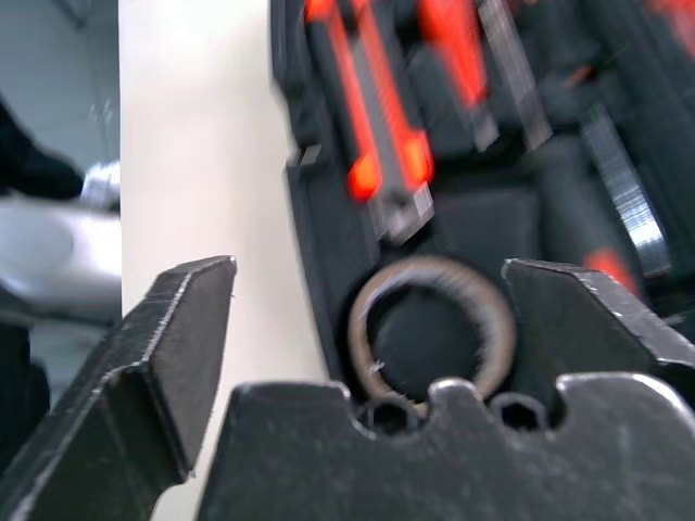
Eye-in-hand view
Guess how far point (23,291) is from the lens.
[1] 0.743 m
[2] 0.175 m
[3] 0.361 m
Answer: [3] 0.361 m
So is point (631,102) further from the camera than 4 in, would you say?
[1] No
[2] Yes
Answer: [2] Yes
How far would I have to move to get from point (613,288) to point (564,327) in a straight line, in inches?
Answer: 0.5 in
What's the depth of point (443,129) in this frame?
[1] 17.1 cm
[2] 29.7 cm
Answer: [1] 17.1 cm
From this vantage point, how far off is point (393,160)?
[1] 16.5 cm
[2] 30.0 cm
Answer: [1] 16.5 cm
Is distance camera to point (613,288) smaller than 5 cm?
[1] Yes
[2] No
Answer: [2] No
